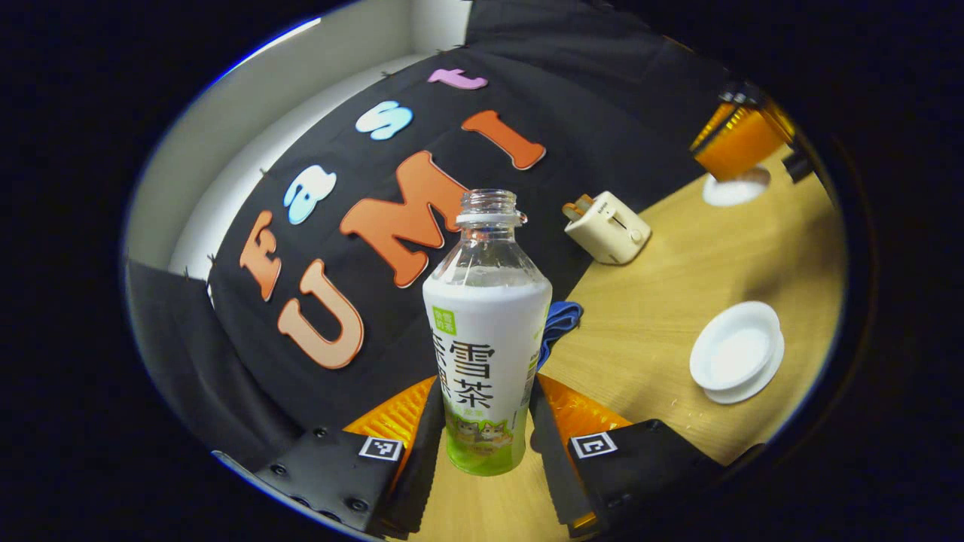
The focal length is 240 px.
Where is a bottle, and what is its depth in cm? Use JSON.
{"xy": [486, 290], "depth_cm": 8.5}
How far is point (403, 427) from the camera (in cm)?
8.0
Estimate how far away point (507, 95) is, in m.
0.556
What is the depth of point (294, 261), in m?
0.456
